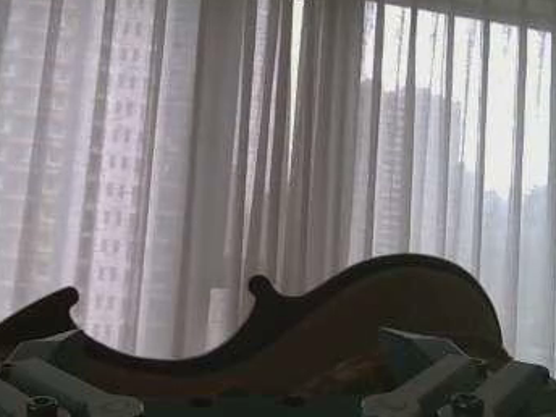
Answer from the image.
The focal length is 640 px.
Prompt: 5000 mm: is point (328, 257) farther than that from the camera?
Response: No.

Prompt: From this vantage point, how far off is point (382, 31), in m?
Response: About 2.777 m.

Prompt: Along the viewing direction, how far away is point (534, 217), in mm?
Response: About 2936 mm.

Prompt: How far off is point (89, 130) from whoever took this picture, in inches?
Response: About 92.6 in.

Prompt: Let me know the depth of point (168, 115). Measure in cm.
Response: About 245.3 cm.

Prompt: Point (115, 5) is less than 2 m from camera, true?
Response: No.

